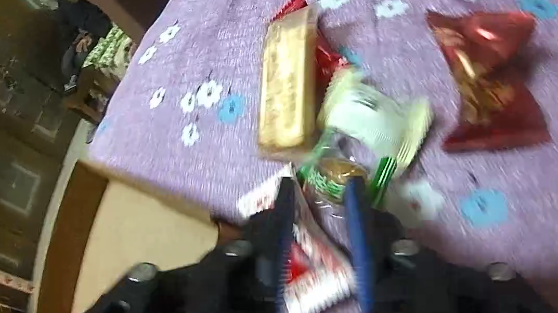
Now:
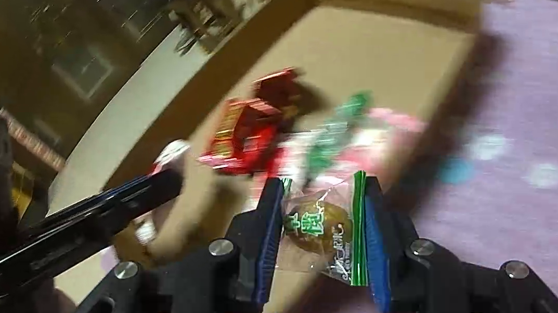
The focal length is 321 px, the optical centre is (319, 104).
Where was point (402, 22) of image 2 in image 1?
[174, 216]
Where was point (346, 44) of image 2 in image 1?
[132, 250]
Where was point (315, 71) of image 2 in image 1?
hidden
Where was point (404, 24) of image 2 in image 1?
[175, 221]
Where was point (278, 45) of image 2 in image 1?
[90, 242]
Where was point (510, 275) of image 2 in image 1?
on the gripper
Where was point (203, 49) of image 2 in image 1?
hidden
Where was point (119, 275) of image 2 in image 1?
on the gripper
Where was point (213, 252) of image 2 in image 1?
on the gripper
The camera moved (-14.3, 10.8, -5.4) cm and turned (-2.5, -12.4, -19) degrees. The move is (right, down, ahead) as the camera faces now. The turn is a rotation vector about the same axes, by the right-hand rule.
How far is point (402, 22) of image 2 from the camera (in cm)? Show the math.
Same point in image 1: (174, 216)
Lens distortion: too large to triangulate
Depth ≈ 26.2 cm
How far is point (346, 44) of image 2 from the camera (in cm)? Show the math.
Same point in image 1: (132, 250)
Lens distortion: too large to triangulate
Depth ≈ 27.4 cm
